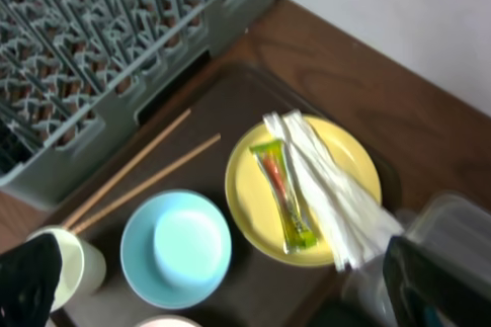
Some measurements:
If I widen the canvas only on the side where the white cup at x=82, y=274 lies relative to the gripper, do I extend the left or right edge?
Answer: Left
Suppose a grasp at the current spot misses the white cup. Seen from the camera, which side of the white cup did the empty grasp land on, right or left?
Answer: Right
